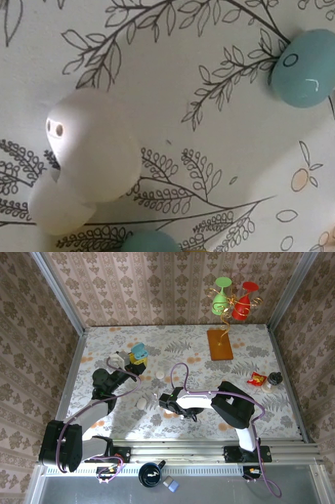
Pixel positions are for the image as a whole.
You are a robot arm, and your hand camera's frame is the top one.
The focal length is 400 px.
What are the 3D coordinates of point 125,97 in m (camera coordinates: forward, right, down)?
(0.084, -0.009, -0.006)

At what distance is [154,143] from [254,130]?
0.111 ft

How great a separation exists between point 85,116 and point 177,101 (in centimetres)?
2.9

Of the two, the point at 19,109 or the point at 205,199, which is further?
the point at 205,199

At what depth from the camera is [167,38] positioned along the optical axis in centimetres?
8.6

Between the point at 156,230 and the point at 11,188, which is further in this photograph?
the point at 156,230

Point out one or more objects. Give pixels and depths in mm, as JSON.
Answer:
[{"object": "white earbud", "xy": [85, 166], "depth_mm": 70}]

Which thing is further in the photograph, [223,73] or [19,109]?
[223,73]

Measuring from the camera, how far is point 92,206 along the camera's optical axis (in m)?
0.075

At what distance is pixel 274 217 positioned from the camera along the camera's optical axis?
0.128 meters

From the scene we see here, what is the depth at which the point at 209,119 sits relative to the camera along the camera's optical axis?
10.0 cm

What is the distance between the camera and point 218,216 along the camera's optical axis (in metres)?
0.112

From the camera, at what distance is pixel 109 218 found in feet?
0.293

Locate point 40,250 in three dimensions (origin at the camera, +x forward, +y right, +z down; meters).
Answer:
(0.081, -0.026, 0.025)

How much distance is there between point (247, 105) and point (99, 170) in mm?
51

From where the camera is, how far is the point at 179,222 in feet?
0.338

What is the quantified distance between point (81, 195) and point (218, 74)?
4.6 centimetres

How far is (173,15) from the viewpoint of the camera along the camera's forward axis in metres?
0.086
